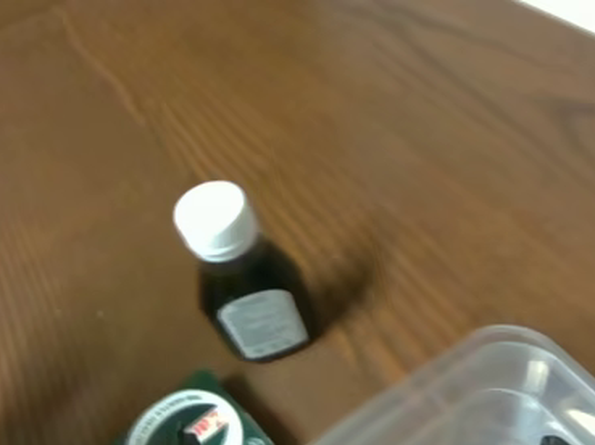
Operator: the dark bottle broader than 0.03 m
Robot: yep
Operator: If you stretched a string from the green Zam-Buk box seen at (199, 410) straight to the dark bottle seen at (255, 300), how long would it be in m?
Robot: about 0.063 m
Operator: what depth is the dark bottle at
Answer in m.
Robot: about 0.248 m
